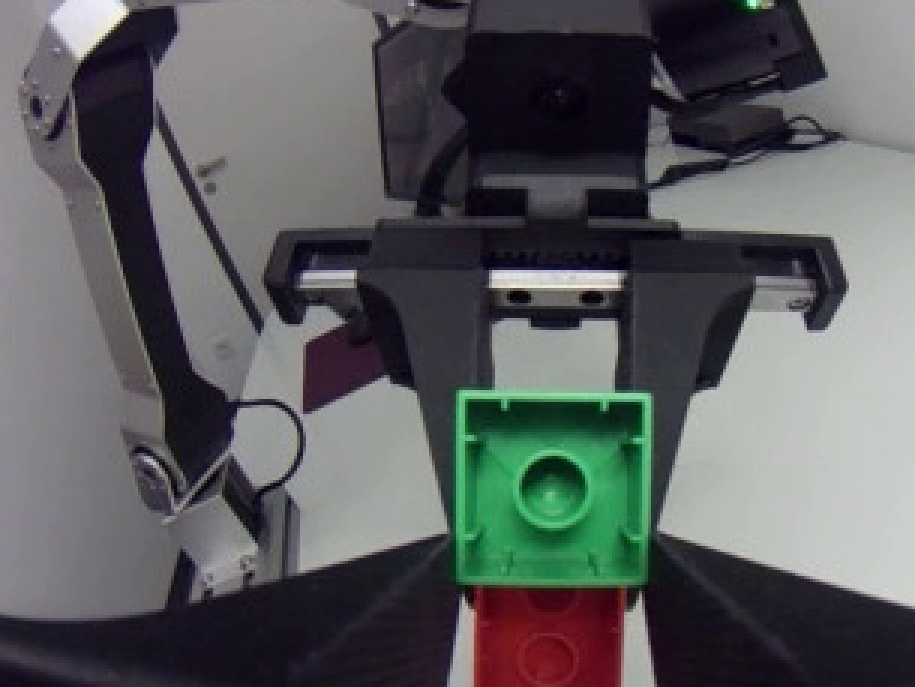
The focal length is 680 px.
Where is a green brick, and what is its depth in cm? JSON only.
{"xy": [550, 448], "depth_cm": 11.0}
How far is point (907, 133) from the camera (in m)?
0.849
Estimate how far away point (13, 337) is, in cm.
140.6
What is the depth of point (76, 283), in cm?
177.7
